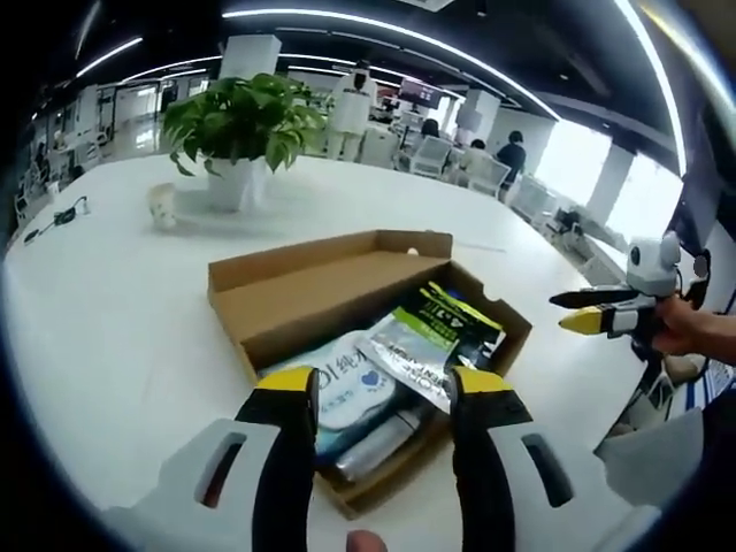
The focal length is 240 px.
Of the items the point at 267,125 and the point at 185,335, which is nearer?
the point at 185,335

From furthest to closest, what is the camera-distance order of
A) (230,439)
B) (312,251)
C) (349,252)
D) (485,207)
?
(485,207)
(349,252)
(312,251)
(230,439)

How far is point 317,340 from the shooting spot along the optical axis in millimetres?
223

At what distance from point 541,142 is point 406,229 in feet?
20.212

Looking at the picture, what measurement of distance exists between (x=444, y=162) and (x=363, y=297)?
3584 mm

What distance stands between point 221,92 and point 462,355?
55.5 centimetres

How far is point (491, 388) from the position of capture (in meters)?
0.083

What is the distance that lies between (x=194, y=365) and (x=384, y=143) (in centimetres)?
328.2

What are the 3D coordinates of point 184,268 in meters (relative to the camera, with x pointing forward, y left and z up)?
(0.300, 0.311, -0.003)

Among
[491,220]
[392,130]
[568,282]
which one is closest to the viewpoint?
[568,282]

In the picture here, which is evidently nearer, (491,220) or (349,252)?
(349,252)

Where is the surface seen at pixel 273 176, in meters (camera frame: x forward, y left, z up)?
(0.677, 0.330, 0.282)

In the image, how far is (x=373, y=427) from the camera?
0.590 ft

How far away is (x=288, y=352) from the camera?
0.202 metres

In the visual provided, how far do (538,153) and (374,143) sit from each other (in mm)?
4345

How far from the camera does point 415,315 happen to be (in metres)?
0.266

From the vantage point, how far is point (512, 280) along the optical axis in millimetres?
532

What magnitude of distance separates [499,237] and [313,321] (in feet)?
2.347

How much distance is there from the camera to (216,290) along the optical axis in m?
0.264

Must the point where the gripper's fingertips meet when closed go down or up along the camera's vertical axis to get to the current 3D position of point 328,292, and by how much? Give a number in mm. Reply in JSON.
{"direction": "up", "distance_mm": 23}

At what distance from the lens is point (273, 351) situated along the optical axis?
18.9 centimetres

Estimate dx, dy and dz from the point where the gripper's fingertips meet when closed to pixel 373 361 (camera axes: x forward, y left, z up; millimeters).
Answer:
(81, 2, -34)

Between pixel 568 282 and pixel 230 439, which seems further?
pixel 568 282

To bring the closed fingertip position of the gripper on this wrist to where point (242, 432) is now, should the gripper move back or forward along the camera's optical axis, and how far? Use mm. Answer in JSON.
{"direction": "back", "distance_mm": 71}

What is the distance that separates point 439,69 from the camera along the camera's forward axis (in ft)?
14.571

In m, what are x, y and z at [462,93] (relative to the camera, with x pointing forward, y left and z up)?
(5.199, -2.316, 4.759)

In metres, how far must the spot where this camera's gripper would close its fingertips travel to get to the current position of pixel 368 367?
0.086
